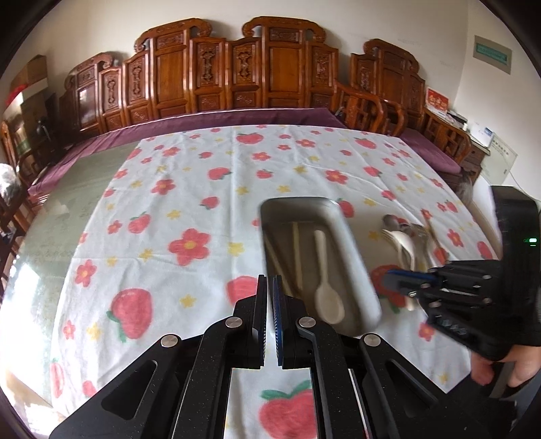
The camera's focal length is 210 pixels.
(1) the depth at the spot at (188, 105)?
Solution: About 40.9 in.
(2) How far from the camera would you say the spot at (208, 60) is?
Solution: About 35.0 in.
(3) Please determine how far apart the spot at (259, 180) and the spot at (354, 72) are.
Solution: About 49.0 in.
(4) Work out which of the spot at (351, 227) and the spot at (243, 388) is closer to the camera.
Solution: The spot at (243, 388).
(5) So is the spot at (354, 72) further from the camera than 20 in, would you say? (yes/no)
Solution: Yes.
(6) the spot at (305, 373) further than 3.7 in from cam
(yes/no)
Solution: Yes.
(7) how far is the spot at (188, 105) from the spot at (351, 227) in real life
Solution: About 47.7 in.
